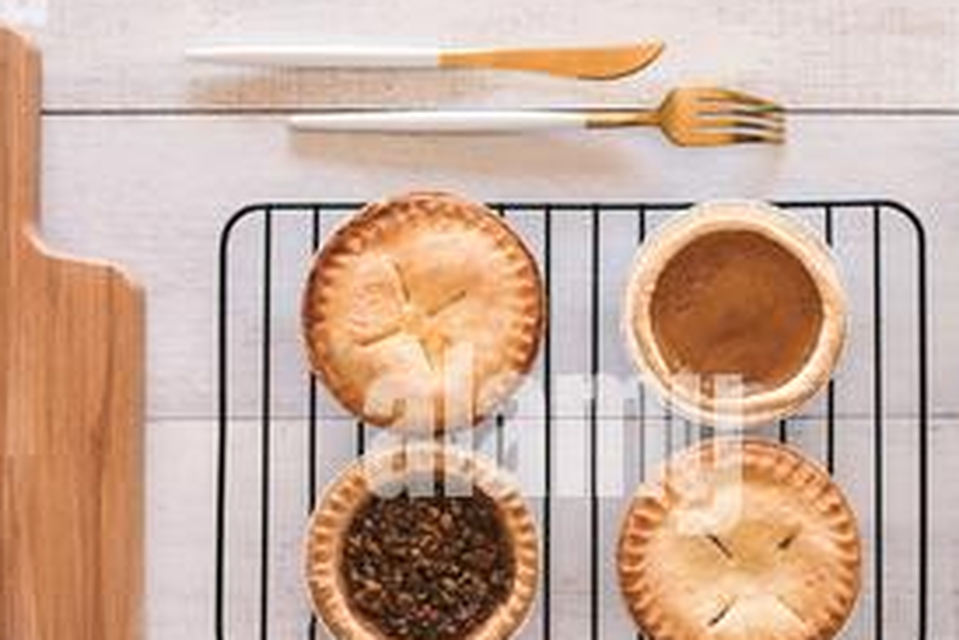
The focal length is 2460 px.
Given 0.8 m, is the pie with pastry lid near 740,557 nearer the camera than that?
No
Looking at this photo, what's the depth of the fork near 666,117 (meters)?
1.056 m
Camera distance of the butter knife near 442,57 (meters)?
1.060 m
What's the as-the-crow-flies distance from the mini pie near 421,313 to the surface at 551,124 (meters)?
0.104 m
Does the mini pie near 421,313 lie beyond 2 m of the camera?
No
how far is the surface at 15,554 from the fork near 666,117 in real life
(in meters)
0.336 m
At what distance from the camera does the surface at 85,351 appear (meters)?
1.054 m
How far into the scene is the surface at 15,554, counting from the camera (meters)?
1.054 m
